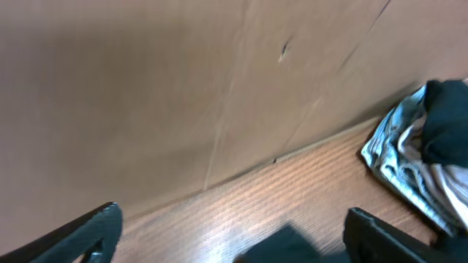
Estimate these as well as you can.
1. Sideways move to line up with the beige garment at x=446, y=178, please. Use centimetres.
28.3 right
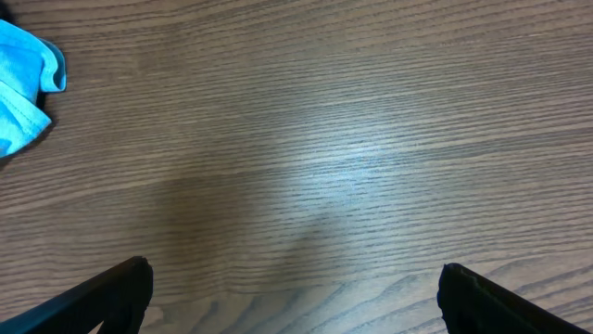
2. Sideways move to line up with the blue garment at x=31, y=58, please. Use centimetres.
18.2 left
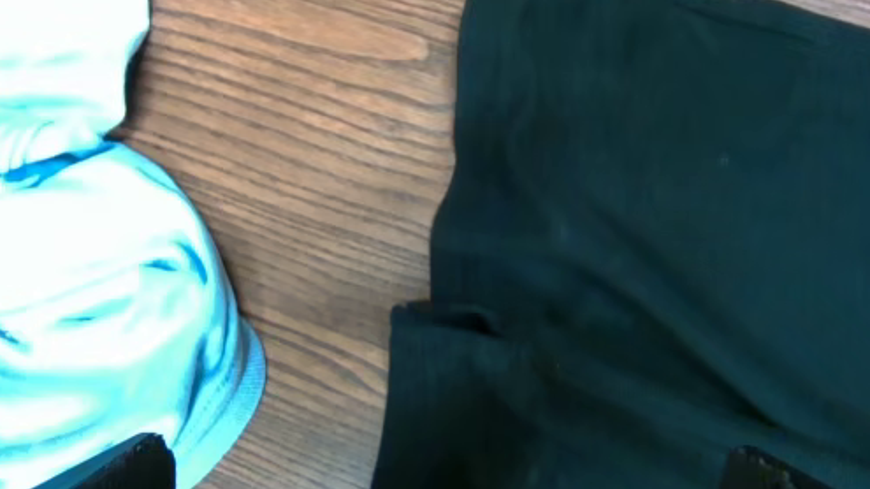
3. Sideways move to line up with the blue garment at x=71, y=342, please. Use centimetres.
14.4 left
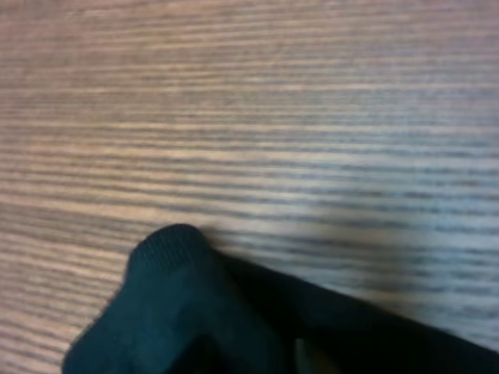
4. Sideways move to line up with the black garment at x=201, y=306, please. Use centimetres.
1.3 left
